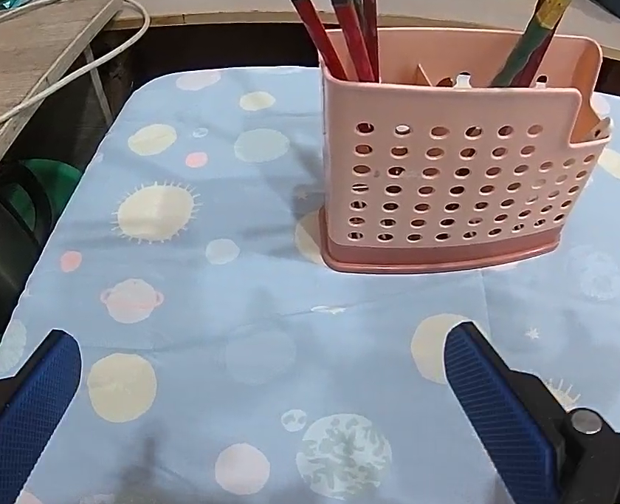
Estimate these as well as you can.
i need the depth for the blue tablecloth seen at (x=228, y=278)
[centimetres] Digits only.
30.4
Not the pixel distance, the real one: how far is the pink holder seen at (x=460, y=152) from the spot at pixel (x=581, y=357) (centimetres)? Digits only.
16.6
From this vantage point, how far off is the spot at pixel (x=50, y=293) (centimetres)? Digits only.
29.3
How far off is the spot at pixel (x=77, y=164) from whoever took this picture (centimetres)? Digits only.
63.8
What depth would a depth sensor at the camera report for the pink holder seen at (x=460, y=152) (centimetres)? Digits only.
22.7
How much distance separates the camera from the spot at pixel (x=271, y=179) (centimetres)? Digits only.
36.1
